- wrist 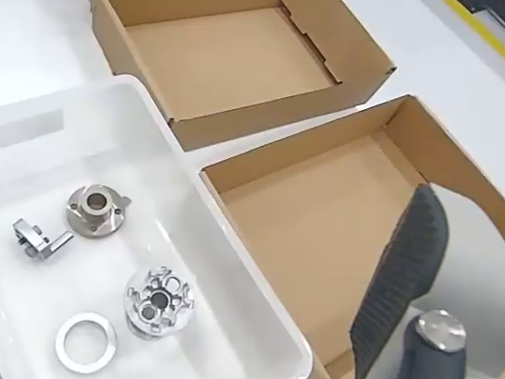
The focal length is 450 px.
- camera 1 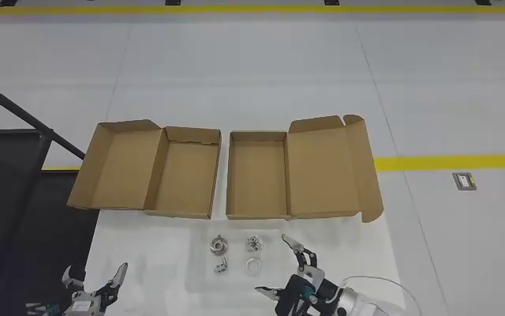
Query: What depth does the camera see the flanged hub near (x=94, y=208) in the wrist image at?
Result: About 0.425 metres
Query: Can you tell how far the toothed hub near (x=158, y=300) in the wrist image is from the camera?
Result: About 0.387 metres
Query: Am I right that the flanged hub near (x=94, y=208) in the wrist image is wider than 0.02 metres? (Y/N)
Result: Y
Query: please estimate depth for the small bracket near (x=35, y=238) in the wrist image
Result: About 0.387 metres
